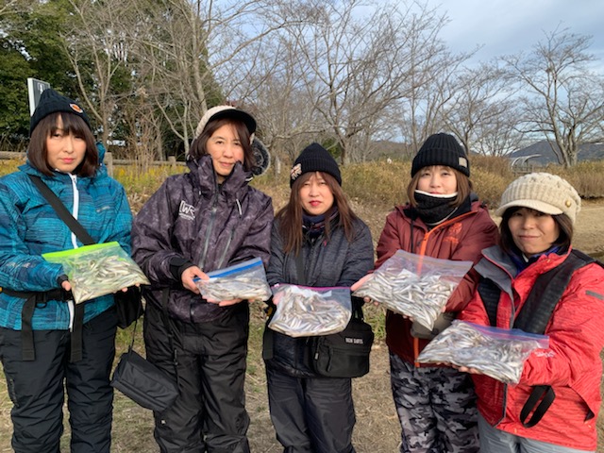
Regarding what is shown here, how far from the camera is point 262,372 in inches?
158

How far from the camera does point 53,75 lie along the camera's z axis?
16062 millimetres

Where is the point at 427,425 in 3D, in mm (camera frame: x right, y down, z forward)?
(671, 1058, 2074)

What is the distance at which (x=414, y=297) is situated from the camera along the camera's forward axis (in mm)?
1703

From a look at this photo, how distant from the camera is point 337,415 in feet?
6.77

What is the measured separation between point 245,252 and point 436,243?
3.29ft

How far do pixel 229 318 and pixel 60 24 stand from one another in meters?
17.5

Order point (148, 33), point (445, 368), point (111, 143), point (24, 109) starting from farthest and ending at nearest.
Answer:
point (24, 109) > point (111, 143) > point (148, 33) > point (445, 368)

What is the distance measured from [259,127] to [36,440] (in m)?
8.40

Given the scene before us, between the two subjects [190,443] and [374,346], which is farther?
[374,346]

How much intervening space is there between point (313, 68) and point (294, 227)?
31.7ft

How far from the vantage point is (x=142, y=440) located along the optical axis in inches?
112

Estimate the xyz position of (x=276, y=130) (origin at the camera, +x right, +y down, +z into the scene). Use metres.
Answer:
(-0.62, -2.30, 9.37)

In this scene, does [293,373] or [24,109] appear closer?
[293,373]

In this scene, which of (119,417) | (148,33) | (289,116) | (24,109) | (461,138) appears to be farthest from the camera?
(461,138)

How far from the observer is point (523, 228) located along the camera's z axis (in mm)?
1693

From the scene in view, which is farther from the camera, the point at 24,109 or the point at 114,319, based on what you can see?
the point at 24,109

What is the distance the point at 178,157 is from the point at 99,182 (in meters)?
16.2

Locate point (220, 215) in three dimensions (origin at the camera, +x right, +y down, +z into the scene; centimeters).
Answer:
(-44, -6, 208)

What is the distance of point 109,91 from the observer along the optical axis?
15.3m

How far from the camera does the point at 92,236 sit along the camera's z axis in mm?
2135

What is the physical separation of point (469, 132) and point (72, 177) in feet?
90.7

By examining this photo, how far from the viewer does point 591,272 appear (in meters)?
1.57
